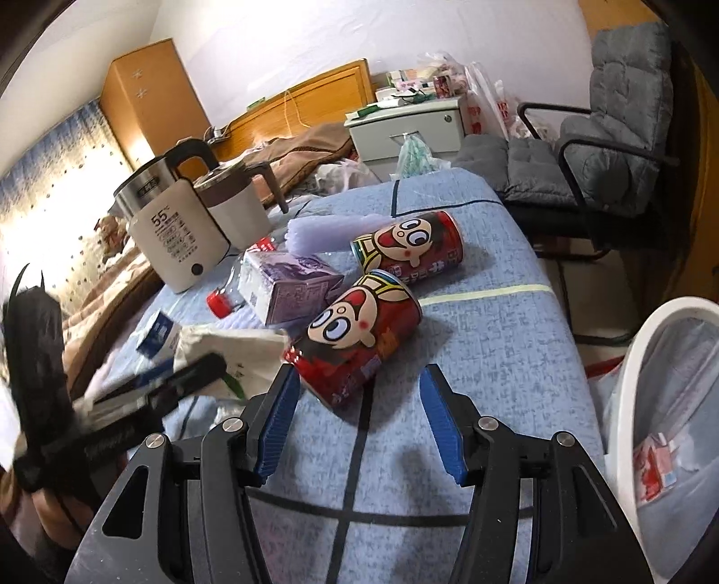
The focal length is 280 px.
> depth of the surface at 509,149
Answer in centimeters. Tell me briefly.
Maybe 54.9 cm.
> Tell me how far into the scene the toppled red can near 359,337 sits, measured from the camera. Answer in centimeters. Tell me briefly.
Estimated at 15.4 cm.
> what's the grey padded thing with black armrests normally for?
It's a chair, used for sitting on.
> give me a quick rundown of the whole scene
A table with a blue cloth marked by dark lines holds two red cans with cartoon faces, a purple and white box, a kettle and other clutter, with black gripper jaws in the foreground. Behind it are a bed with a wooden headboard, a cluttered bedside cabinet and a grey padded chair. A white bin with a plastic liner is at the right.
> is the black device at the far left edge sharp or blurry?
Blurry
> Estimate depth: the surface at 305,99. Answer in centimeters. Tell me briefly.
Looks like 115.6 cm.
